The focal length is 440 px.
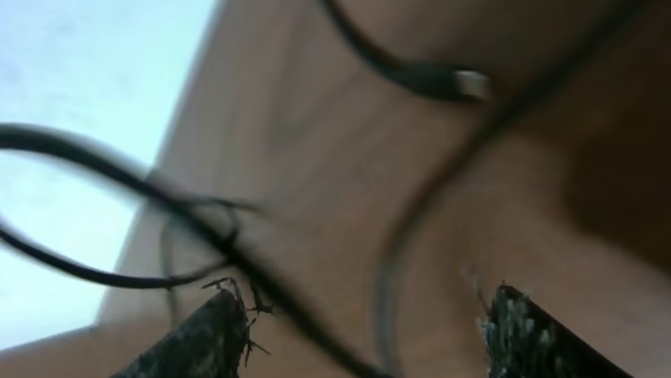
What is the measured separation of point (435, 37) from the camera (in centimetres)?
14.4

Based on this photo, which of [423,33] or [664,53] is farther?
[423,33]

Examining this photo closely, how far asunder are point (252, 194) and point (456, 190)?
0.15m

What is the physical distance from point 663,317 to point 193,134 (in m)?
0.31

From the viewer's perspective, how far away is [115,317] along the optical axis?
70.4 centimetres

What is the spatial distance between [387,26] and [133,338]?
1.940 ft

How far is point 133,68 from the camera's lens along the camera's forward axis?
0.992 feet

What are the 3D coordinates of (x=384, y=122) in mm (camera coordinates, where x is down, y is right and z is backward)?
(-26, 19, -169)

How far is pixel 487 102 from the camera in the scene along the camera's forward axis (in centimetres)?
13.1

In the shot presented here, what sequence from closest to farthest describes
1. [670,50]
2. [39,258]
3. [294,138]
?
[670,50] → [294,138] → [39,258]

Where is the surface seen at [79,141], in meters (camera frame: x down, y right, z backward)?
(-0.038, -0.202, -0.353)

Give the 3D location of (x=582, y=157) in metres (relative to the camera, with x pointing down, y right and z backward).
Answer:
(-0.008, 0.064, -0.111)

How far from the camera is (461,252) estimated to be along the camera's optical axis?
148 millimetres

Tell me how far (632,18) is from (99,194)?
1.502 ft

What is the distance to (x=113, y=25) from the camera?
0.26 meters

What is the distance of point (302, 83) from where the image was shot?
210 millimetres

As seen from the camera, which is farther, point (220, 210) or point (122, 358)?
point (122, 358)

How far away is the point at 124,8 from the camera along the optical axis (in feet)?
0.84

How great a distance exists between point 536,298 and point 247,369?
0.768ft

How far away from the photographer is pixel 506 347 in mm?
85

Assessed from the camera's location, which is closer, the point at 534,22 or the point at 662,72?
the point at 662,72

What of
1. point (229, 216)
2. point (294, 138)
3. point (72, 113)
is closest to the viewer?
point (294, 138)

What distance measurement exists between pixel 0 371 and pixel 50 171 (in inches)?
27.60
